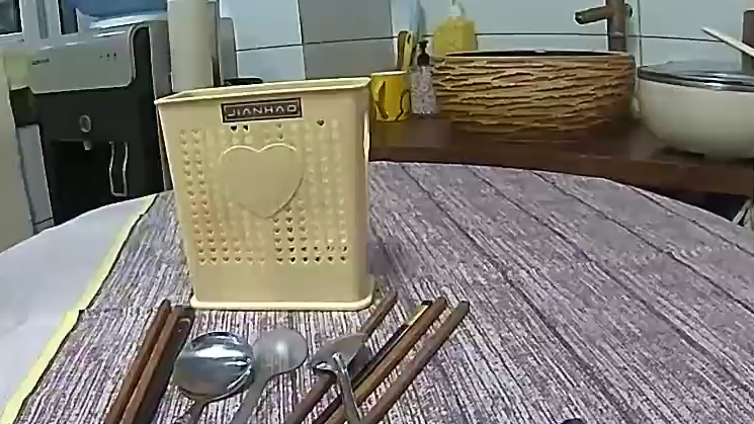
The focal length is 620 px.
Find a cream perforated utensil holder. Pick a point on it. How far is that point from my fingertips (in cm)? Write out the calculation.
Where the fingertips would meet: at (293, 421), depth ≈ 12.9 cm
Cream perforated utensil holder: at (267, 163), depth ≈ 40.5 cm
Ahead = object depth - fingertip depth = 40.5 - 12.9 = 27.6 cm
Right of the fingertips ≈ -1.5 cm
Down from the fingertips ≈ -9.3 cm
Straight-line distance = √(ahead² + right² + down²) = √(27.6² + (-1.5)² + (-9.3)²) = 29.2 cm
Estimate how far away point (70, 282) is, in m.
0.529
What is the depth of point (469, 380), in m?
0.330
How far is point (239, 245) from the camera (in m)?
0.433
